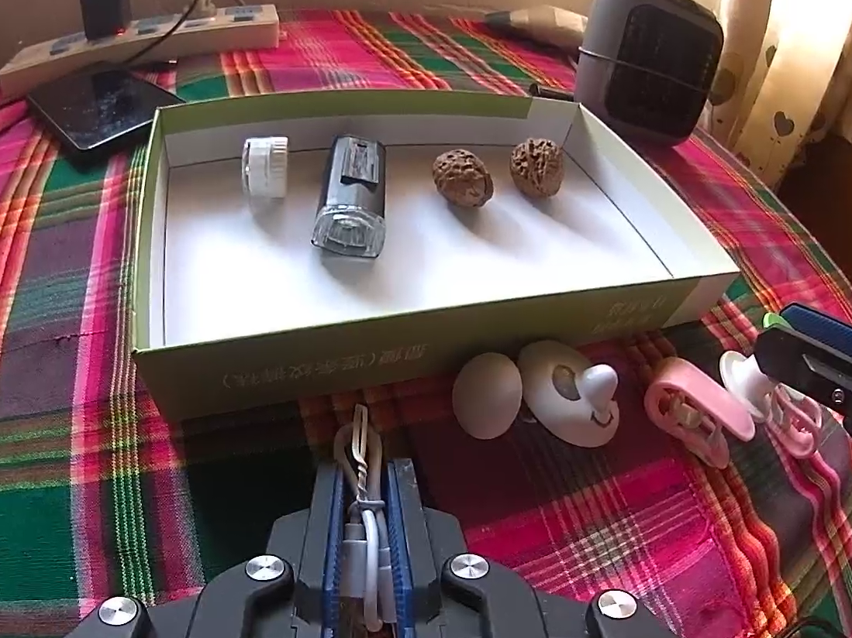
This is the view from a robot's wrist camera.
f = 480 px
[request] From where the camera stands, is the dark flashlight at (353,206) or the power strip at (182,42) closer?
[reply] The dark flashlight, by the look of it.
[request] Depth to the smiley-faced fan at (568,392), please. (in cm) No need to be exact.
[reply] Approximately 13 cm.
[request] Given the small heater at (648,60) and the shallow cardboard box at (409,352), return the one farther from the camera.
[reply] The small heater is further.
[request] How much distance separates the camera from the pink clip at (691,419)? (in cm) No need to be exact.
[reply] Close to 14 cm.
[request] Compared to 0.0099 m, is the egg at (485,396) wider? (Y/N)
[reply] Y.
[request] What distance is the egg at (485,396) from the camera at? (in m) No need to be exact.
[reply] Its depth is about 0.13 m.
